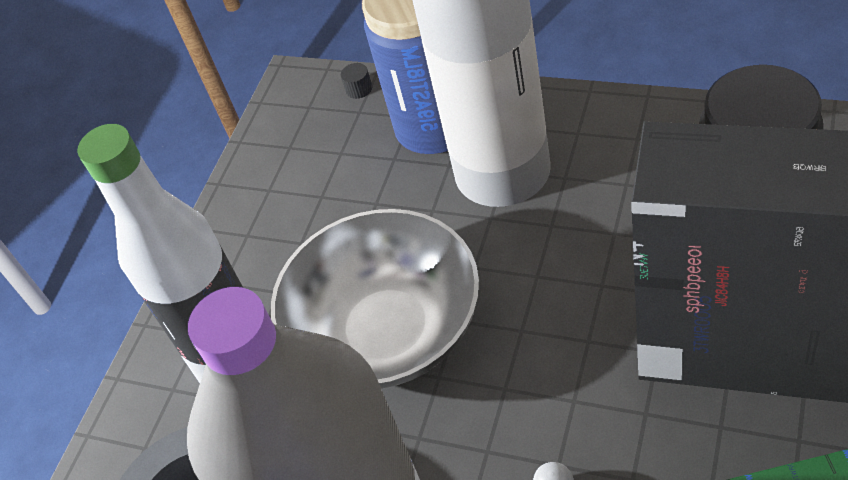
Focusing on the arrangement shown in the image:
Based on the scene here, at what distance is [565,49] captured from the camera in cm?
177.8

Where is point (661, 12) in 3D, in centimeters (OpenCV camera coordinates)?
(40.0, -38.3, 179.1)

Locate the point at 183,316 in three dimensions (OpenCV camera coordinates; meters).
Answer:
(-0.154, 0.049, 0.680)

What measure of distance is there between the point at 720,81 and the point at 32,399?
1198 mm

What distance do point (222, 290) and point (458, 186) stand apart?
438 mm

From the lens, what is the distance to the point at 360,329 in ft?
2.511

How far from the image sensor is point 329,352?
449mm

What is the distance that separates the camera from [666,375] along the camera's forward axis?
2.272 feet

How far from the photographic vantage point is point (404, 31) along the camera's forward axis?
2.485 ft

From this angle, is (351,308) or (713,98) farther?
(351,308)

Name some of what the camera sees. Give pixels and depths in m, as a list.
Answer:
- cap (356, 80): 0.903 m
- bowl (382, 290): 0.783 m

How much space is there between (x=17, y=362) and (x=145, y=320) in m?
0.871

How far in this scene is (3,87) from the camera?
6.510 feet

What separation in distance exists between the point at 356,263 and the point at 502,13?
0.221 meters

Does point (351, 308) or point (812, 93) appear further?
point (351, 308)

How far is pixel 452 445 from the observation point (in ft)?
2.299

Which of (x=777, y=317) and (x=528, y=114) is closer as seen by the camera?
(x=777, y=317)

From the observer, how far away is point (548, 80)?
35.05 inches
